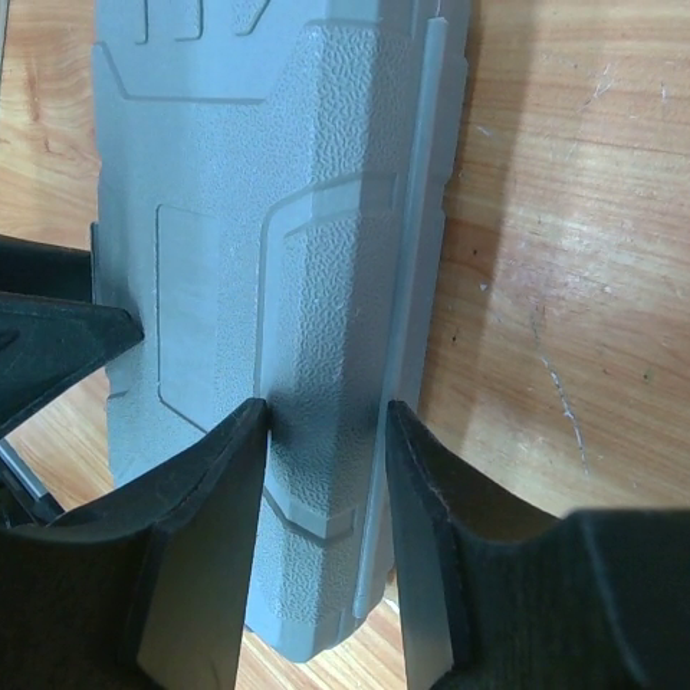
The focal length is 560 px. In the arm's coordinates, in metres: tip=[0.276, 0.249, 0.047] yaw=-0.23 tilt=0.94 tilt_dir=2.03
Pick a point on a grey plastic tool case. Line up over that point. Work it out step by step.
Grey plastic tool case: pixel (276, 137)
Spot straight below the gripper: (326, 414)
Error right in the picture ≈ -0.002 m
Error up in the picture ≈ 0.068 m
Picture right, in the arm's axes = (cos(yaw), sin(yaw)) = (cos(-0.23), sin(-0.23)) = (0.974, -0.228)
Picture up, in the arm's axes = (-sin(yaw), cos(yaw)) = (0.228, 0.974)
Move = error right · picture right + error up · picture up = -0.002 · (0.974, -0.228) + 0.068 · (0.228, 0.974) = (0.014, 0.067) m
Target = tip + move = (0.276, 0.249) + (0.014, 0.067) = (0.290, 0.316) m
Distance to move = √(0.014² + 0.067²) = 0.068 m
Lined up before moving (within 0.02 m)? 0.068 ≥ 0.02, so no
